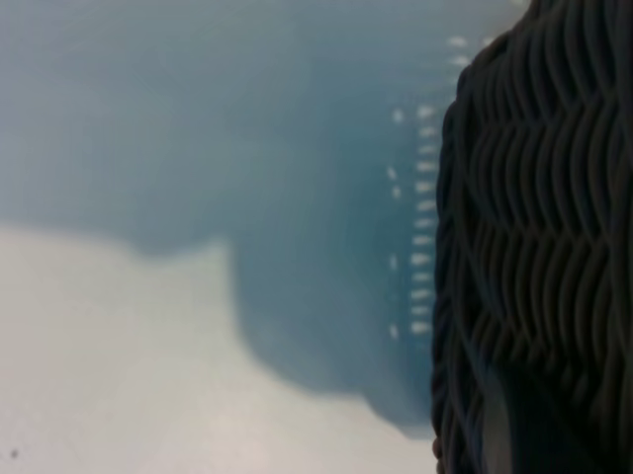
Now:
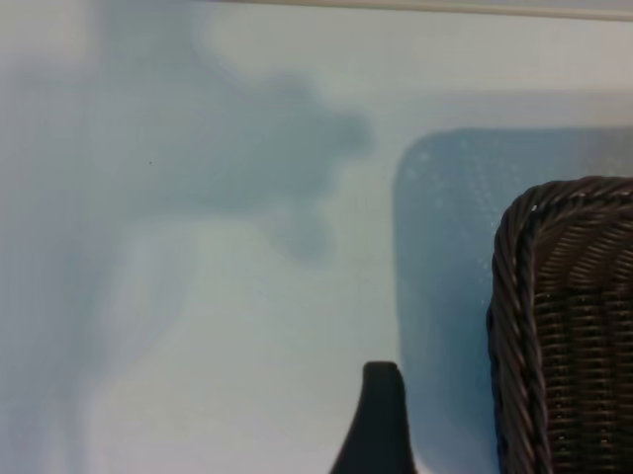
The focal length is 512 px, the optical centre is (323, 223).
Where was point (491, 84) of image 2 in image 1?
out of view
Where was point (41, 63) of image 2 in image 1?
out of view
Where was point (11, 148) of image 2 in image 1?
out of view
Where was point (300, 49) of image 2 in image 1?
out of view
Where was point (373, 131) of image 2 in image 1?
out of view
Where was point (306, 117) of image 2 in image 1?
out of view
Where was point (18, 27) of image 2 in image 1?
out of view
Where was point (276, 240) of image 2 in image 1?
out of view
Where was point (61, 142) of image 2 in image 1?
out of view
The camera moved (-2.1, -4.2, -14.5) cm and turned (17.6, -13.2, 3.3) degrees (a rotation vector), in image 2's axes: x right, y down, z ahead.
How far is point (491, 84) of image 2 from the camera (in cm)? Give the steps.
Same point in image 1: out of view, so can't triangulate
Estimated depth ≈ 29.8 cm
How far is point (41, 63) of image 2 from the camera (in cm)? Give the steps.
Same point in image 1: out of view, so can't triangulate
Estimated depth ≈ 27.6 cm
